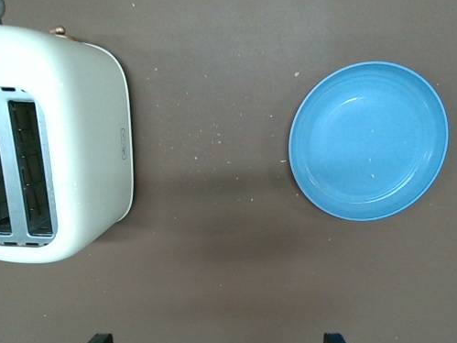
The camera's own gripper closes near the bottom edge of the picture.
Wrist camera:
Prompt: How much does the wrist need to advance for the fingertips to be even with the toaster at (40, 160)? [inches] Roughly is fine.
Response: 8 in

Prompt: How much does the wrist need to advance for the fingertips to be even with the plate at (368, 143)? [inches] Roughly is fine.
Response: 12 in

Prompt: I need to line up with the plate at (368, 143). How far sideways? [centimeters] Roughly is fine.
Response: 18 cm right

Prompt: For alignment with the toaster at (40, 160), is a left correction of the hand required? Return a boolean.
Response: true

